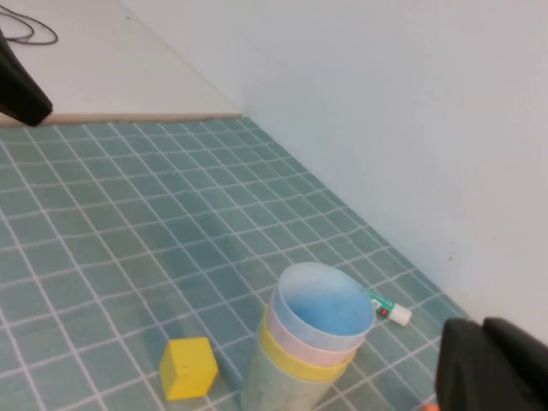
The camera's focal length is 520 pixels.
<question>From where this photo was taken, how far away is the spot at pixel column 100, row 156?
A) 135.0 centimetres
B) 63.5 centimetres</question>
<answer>B) 63.5 centimetres</answer>
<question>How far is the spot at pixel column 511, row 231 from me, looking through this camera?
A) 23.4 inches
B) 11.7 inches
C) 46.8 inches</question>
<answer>A) 23.4 inches</answer>
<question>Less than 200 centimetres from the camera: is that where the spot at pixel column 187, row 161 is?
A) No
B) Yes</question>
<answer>B) Yes</answer>
